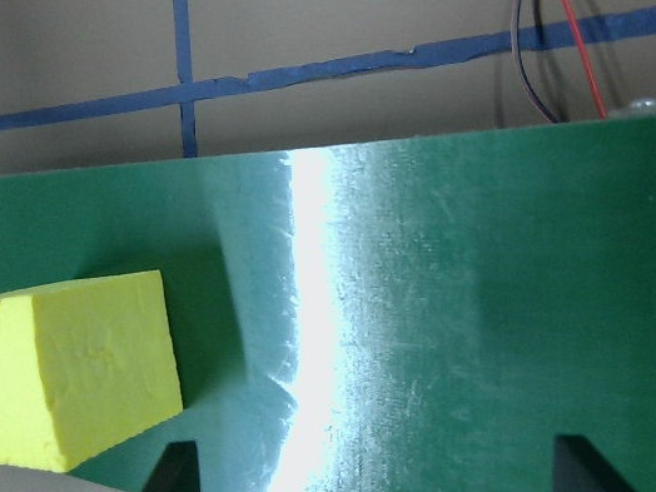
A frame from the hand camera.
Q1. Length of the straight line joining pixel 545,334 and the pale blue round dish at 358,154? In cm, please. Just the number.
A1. not in frame

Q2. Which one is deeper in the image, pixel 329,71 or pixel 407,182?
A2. pixel 329,71

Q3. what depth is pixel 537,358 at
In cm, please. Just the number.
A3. 17.9

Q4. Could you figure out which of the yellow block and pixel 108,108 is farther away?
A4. pixel 108,108

